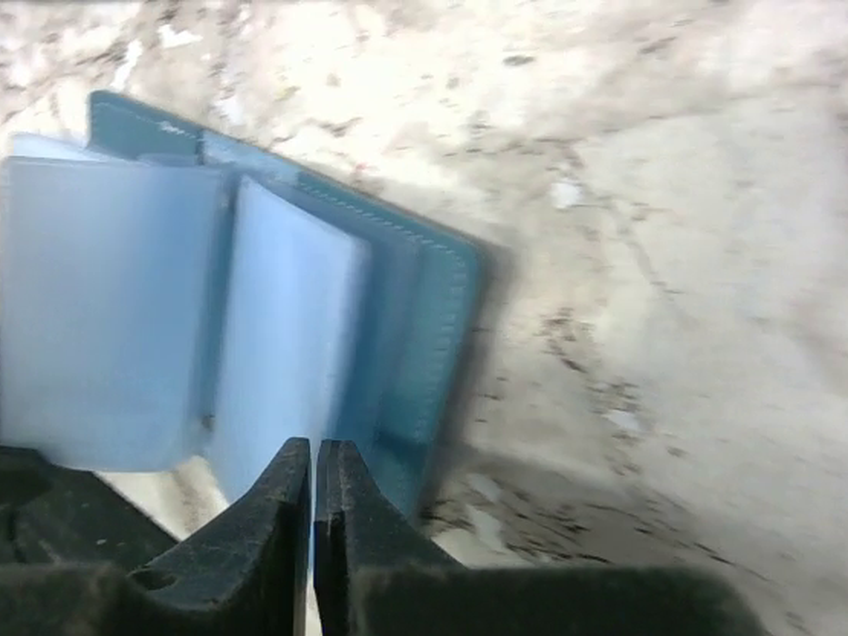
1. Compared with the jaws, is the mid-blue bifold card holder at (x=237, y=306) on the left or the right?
Left
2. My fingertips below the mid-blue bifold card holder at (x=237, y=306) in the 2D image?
Yes
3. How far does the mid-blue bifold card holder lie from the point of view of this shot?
About 7.2 in
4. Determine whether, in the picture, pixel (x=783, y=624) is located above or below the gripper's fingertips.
Below
